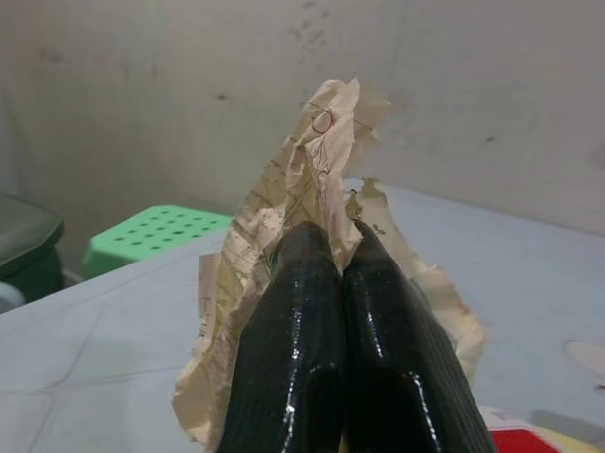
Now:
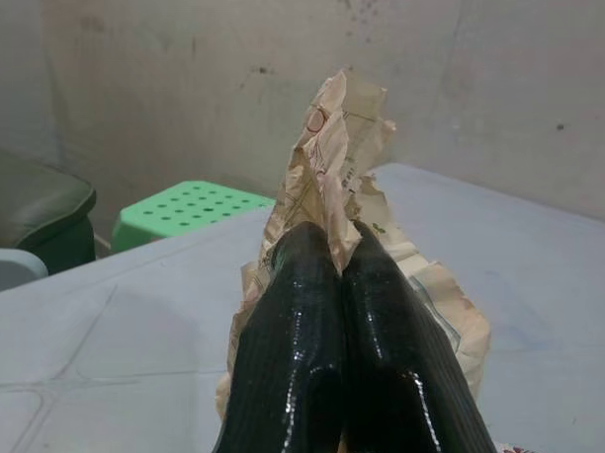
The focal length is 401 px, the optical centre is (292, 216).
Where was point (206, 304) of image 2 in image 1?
[186, 312]
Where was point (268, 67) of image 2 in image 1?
[228, 93]
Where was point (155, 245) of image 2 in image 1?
[135, 265]
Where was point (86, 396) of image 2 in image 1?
[91, 393]
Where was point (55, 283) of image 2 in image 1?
[44, 304]
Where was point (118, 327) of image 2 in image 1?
[110, 336]
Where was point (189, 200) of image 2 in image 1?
[158, 225]
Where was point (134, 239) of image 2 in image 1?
[107, 265]
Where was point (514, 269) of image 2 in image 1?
[454, 266]
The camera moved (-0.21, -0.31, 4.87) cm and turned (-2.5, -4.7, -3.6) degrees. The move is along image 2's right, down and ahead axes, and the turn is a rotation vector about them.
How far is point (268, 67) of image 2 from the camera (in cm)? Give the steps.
In image 1: (228, 93)
Lens distortion: small
Corrected for the turn = (228, 93) rotated by (2.5, 4.7, 3.6) degrees = (269, 72)
Shift in y = 72 - 67 = 5 px, too small to triangulate
Depth by eye ≈ 88.8 cm
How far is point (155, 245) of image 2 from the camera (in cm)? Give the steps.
In image 1: (135, 265)
Lens distortion: small
Corrected for the turn = (135, 265) rotated by (2.5, 4.7, 3.6) degrees = (170, 238)
Shift in x = 170 - 155 = 15 px
Pixels from centre = 170 - 292 = -122 px
Depth = (focal length * move right - pixels from centre * move ahead) / shift = (401 * (-0.21) - (-122) * 4.87) / 15 = (-84.21 - (-594.14)) / 15 = 509.93 / 15 = 34.0 cm
